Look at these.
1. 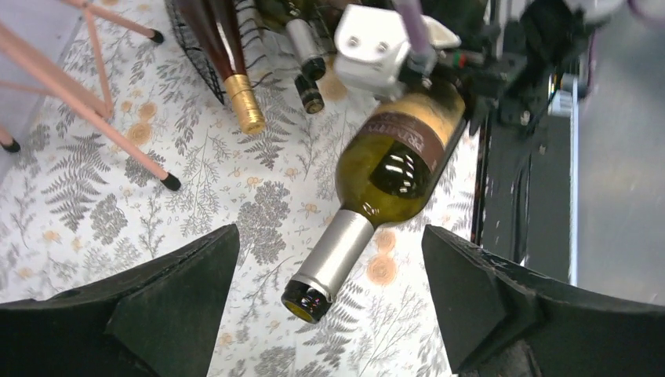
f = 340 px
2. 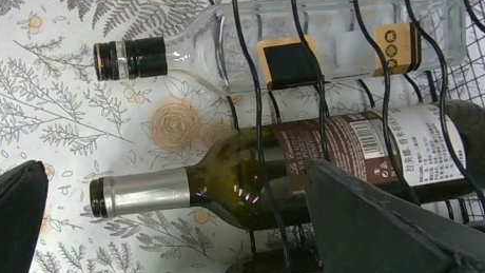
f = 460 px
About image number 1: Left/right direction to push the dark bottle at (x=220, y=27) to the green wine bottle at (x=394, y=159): right.
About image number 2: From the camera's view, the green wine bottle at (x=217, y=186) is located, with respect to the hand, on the right.
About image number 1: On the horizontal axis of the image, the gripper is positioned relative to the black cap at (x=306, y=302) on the right.
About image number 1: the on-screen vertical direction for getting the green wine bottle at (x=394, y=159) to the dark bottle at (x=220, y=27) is up
